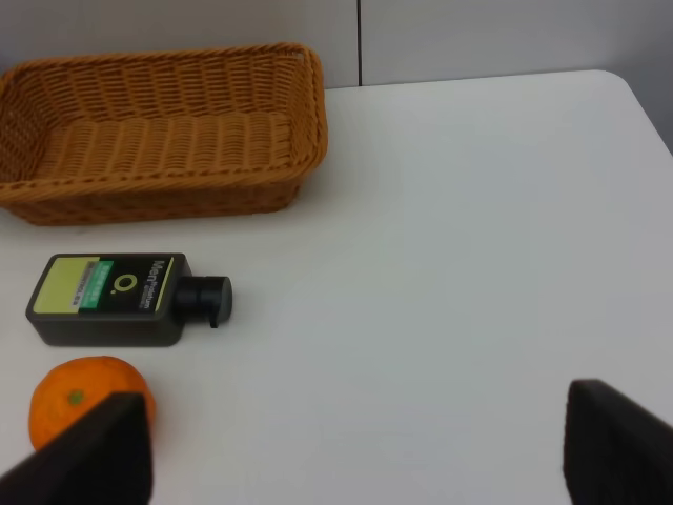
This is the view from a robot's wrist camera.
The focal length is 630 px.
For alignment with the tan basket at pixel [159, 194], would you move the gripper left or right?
left
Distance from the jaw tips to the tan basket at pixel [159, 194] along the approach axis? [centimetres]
38.2
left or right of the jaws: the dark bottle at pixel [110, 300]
left
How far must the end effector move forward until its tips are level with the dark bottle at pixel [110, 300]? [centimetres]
28.6
